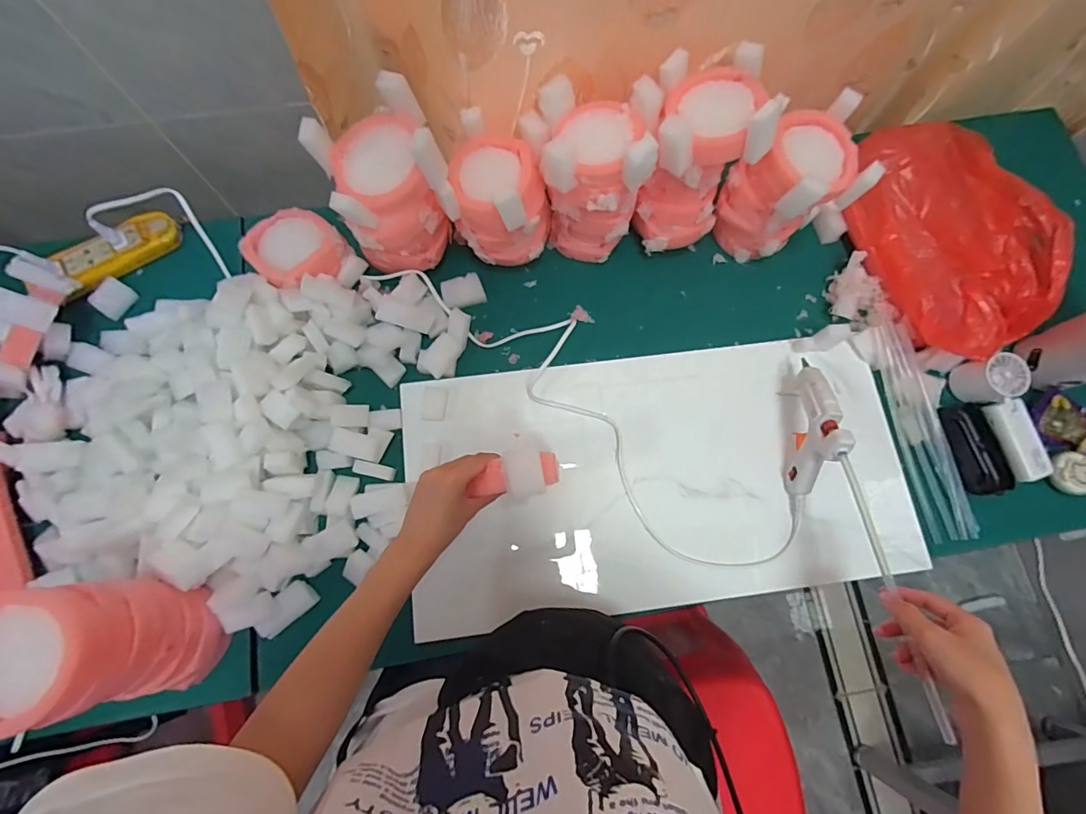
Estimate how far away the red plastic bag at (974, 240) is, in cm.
59.1
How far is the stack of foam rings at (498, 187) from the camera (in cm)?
56.6
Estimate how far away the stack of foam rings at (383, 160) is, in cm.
53.8
